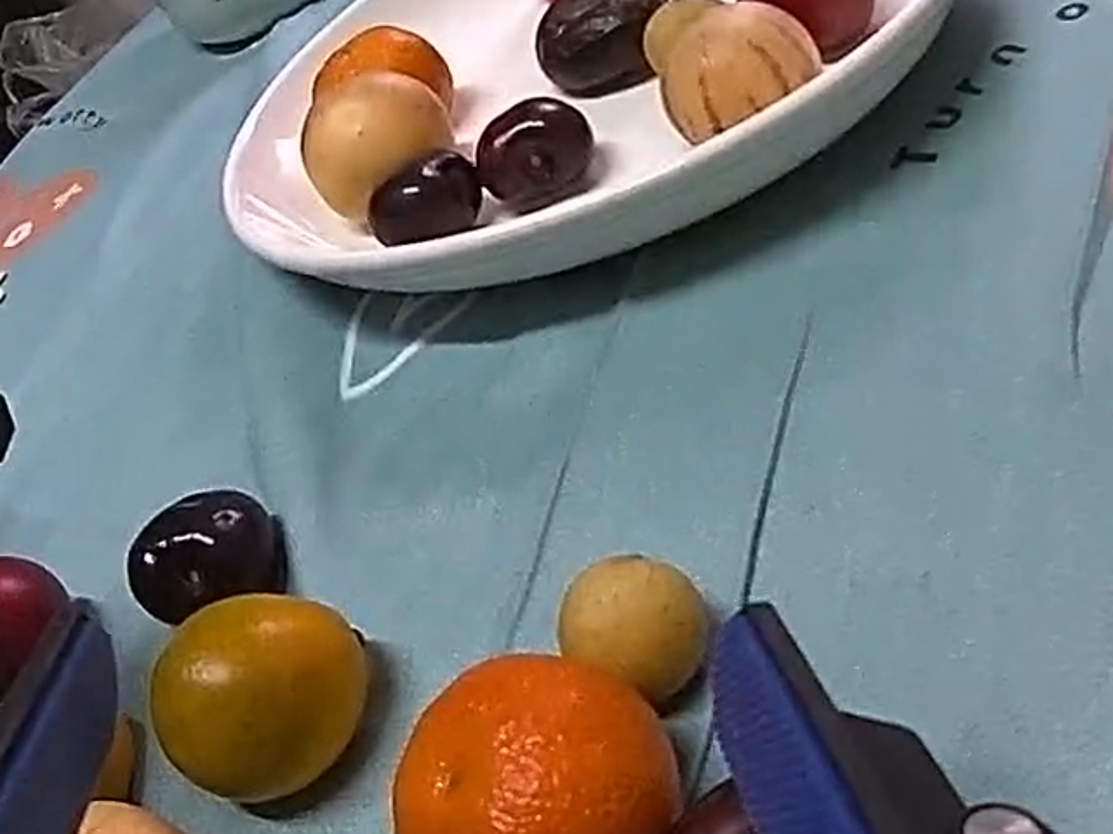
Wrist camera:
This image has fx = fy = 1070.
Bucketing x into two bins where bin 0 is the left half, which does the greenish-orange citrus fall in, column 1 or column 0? Column 0
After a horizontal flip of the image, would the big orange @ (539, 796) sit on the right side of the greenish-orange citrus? No
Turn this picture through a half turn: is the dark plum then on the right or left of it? Right
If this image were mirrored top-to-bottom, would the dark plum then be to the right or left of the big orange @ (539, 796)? Left
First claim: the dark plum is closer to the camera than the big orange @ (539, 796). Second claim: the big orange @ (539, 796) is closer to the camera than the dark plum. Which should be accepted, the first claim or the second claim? The second claim
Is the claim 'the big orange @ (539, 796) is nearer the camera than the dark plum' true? Yes
